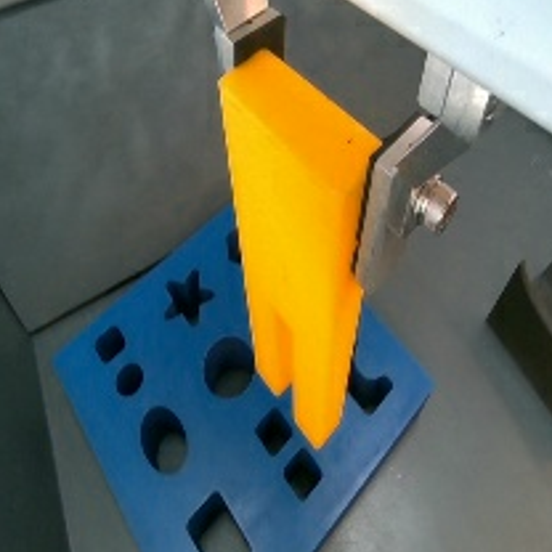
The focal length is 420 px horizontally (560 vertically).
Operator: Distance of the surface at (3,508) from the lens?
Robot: Looks like 0.30 meters.
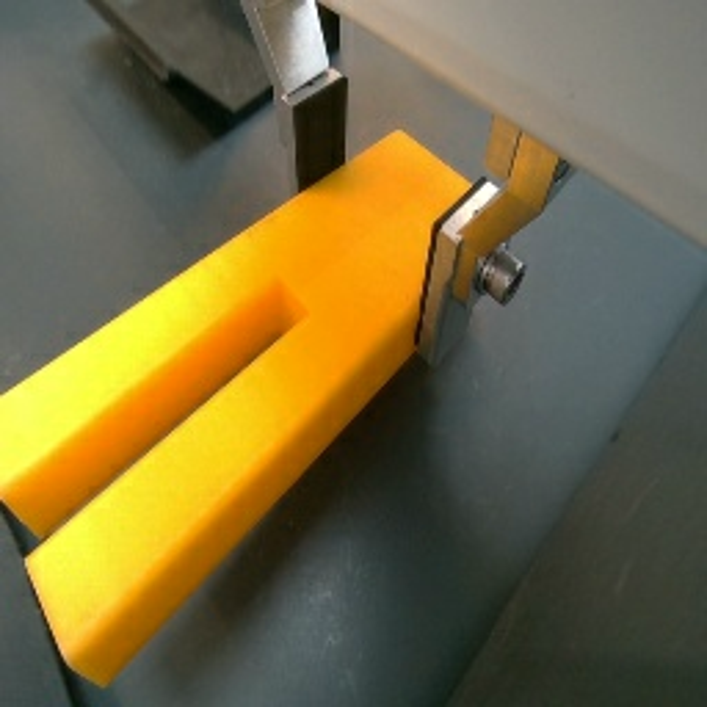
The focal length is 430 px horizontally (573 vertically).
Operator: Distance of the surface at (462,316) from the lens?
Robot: Looks like 0.13 meters.
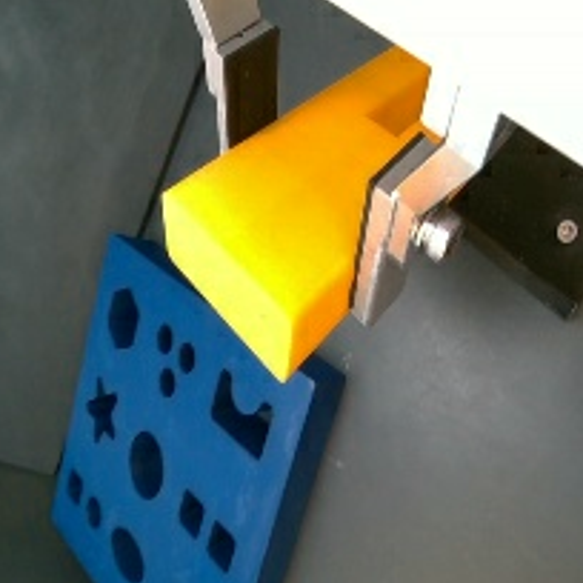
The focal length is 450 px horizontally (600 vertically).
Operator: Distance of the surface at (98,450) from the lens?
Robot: Looks like 0.40 meters.
